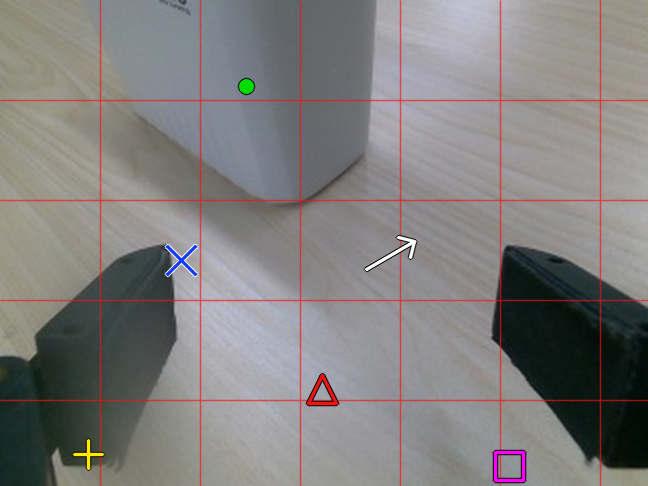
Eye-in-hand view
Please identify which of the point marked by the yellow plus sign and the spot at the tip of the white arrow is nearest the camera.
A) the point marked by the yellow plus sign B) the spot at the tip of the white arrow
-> A)
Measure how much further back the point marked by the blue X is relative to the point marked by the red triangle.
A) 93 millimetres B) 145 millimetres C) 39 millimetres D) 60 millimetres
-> C)
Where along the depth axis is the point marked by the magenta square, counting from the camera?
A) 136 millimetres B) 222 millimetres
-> A)
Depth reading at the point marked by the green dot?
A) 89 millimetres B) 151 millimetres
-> B)
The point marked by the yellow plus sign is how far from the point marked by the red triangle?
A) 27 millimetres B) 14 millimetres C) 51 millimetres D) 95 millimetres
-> D)
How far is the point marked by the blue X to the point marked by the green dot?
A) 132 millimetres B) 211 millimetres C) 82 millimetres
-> C)
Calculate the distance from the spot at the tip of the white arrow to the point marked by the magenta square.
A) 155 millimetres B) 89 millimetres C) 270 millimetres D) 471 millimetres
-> B)
